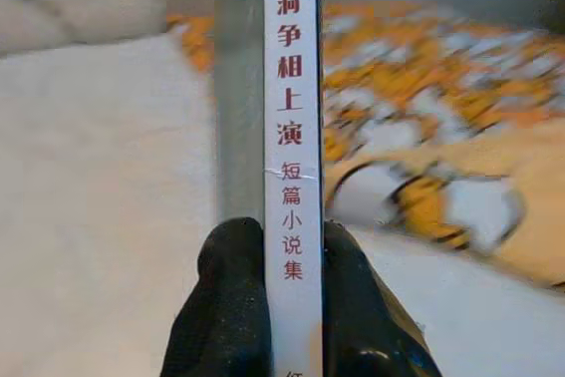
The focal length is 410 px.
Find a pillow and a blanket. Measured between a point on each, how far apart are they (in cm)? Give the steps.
Pillow: at (99, 16), depth ≈ 96.0 cm
Blanket: at (443, 104), depth ≈ 66.8 cm
Offset in the image plane ≈ 73.9 cm
Depth offset = 96.0 - 66.8 = 29.2 cm
Distance = sqrt(offset in the image plane^2 + depth offset^2) = sqrt(73.9^2 + 29.2^2) = 79.5 cm
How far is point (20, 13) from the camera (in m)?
0.919
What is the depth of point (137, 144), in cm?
60.3
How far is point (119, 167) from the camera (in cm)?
55.6
